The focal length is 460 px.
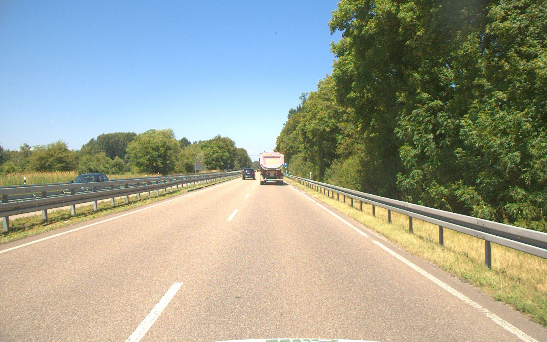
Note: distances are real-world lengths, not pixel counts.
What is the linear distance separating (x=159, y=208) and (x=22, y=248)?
956 cm

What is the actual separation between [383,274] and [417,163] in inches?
473

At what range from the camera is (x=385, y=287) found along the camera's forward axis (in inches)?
247

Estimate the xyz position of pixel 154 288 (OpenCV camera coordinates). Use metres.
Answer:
(-1.62, 1.50, 6.03)

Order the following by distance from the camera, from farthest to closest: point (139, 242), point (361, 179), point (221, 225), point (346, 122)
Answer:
point (346, 122), point (361, 179), point (221, 225), point (139, 242)

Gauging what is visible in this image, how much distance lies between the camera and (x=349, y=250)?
9157 mm

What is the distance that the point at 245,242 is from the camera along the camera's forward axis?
983 cm

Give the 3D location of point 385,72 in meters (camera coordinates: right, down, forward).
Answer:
(5.63, -4.80, 24.23)

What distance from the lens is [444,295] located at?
5821 millimetres

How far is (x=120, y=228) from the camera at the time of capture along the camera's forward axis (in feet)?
40.0

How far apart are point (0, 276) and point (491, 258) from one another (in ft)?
26.4

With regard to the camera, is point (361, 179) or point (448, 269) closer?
point (448, 269)

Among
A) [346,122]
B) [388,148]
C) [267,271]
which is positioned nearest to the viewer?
[267,271]

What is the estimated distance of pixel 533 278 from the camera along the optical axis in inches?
266

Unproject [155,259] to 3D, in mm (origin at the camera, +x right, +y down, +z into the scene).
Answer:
(-2123, 1505, 7998)

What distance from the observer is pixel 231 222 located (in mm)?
13858

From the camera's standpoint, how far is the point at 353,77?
23455 millimetres

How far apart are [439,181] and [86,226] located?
11081mm

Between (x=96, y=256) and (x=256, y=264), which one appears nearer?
(x=256, y=264)

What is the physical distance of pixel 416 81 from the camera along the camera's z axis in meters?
18.3

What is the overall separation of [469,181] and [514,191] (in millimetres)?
2029

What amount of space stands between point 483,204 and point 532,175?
54.3 inches

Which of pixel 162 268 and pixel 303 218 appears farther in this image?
pixel 303 218
